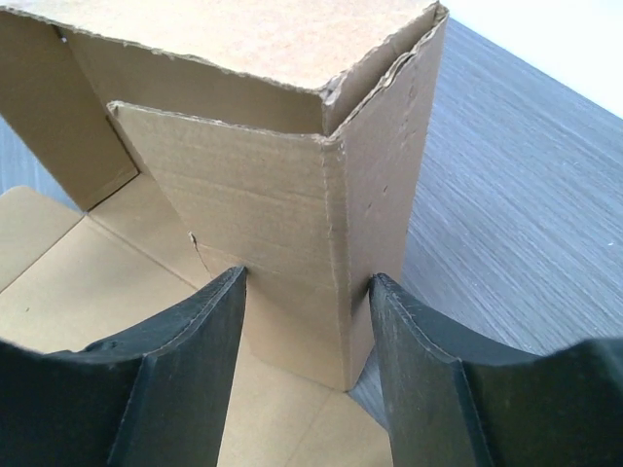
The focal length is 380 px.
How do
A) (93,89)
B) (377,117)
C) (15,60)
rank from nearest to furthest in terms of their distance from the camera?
(377,117) → (15,60) → (93,89)

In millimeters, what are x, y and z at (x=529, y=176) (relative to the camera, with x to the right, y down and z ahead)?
(165, -43, 289)

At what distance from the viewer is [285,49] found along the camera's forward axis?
85 millimetres

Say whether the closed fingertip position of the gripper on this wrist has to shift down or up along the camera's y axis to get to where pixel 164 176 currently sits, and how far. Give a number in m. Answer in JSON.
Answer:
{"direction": "up", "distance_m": 0.035}

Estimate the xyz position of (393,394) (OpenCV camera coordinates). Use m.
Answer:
(0.023, 0.045, 0.107)

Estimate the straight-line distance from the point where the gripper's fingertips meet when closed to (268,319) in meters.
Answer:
0.033

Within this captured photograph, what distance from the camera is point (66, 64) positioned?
244mm

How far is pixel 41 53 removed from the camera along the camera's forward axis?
0.768 ft

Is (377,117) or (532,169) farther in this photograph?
(532,169)

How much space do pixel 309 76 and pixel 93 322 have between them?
0.849ft

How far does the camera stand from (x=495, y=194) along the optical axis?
0.284 m

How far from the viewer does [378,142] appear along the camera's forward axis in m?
0.098

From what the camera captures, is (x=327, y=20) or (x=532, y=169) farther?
(x=532, y=169)

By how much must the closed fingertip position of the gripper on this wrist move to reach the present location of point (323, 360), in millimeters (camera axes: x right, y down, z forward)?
(8, 43, 32)

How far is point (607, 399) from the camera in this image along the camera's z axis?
0.115 feet

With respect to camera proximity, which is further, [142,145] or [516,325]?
[516,325]

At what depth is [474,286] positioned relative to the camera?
24.6cm

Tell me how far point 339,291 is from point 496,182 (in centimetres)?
21.9

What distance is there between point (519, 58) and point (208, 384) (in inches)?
16.22

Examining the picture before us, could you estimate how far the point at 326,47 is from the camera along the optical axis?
8.5cm

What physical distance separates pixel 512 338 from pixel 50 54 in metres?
0.334

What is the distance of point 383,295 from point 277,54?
0.077 meters

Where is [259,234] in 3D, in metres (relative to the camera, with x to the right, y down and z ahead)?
(-0.017, 0.001, 0.118)

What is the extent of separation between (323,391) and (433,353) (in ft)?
0.542

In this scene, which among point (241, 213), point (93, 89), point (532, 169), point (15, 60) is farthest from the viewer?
point (532, 169)

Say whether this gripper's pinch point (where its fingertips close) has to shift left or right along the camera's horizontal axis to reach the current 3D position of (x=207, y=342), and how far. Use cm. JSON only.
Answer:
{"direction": "left", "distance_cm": 2.4}

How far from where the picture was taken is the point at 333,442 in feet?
0.675
